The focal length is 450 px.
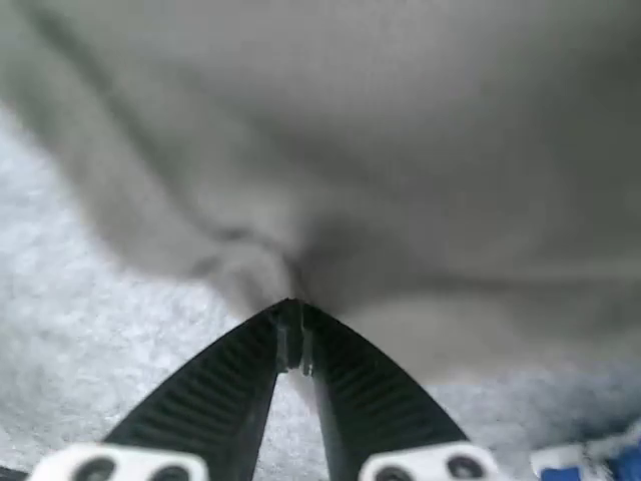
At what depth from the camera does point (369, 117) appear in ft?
0.387

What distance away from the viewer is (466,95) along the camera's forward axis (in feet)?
0.371

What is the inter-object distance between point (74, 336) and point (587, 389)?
7.72 inches

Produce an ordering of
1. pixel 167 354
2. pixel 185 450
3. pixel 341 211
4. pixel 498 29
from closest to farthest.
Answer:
pixel 185 450
pixel 498 29
pixel 341 211
pixel 167 354

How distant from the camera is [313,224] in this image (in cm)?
13.8

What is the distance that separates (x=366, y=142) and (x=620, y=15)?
64 millimetres

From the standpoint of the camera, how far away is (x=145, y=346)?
174mm

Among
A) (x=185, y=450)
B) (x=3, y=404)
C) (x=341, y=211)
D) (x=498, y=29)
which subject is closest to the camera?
(x=185, y=450)

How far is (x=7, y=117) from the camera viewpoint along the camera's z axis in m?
0.123

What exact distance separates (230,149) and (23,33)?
0.185 feet

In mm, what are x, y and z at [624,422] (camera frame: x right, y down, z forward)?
(118, 73, 181)

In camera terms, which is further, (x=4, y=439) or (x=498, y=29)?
(x=4, y=439)

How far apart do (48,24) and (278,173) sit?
66mm

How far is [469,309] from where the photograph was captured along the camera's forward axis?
15.2 cm

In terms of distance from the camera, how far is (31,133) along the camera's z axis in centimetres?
12.6

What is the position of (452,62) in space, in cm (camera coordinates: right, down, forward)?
(2.9, -4.3, 10.9)

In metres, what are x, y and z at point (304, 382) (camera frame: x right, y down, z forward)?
(-0.010, 0.056, 0.180)

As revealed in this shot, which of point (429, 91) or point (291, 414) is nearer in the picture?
point (429, 91)

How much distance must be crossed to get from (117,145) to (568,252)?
0.135 metres

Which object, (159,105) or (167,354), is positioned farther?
(167,354)

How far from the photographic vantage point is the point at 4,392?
0.200 m

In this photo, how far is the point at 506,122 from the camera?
0.381 feet

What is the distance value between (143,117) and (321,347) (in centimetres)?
7.7
